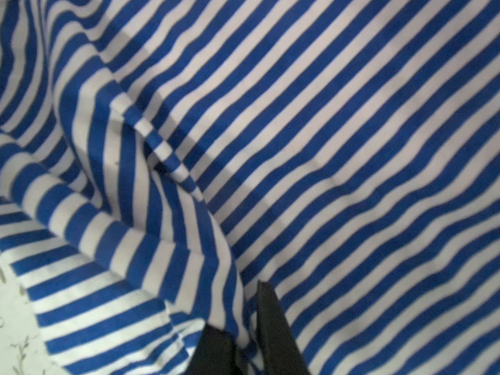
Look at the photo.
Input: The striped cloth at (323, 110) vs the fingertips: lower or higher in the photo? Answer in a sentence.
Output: In the photo, the striped cloth at (323, 110) appears higher than the fingertips.
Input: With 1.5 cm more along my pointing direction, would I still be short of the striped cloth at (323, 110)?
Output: yes
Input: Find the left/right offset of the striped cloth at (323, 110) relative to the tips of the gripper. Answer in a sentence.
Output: Seen from the wrist camera, the striped cloth at (323, 110) is offset from the fingertips by 2.7 cm right.
